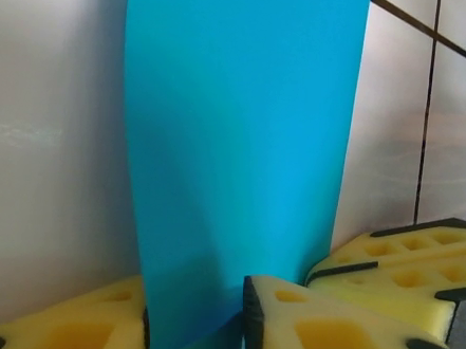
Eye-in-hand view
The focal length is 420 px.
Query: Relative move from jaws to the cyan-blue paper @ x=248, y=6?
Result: right: 1.1 centimetres, up: 5.6 centimetres, forward: 3.7 centimetres
